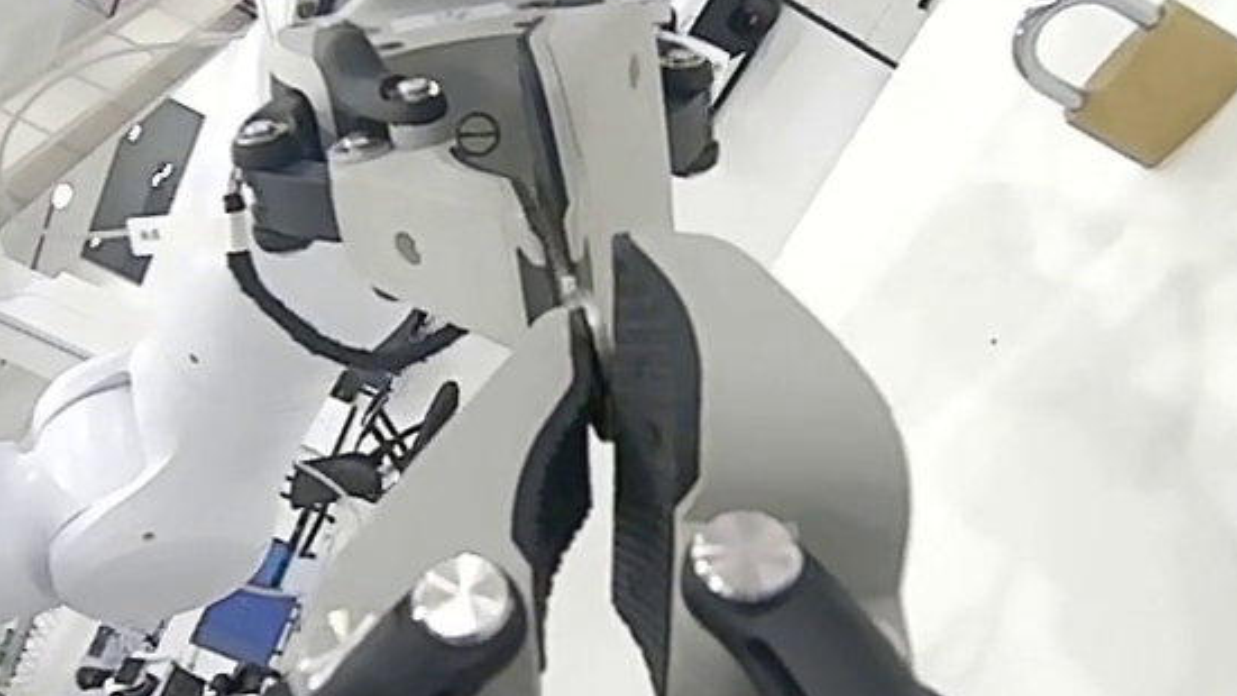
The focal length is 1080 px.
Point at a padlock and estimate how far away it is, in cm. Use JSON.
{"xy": [1155, 90], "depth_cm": 30.6}
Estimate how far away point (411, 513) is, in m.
0.099
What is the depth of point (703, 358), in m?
0.105
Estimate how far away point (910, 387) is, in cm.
40.7
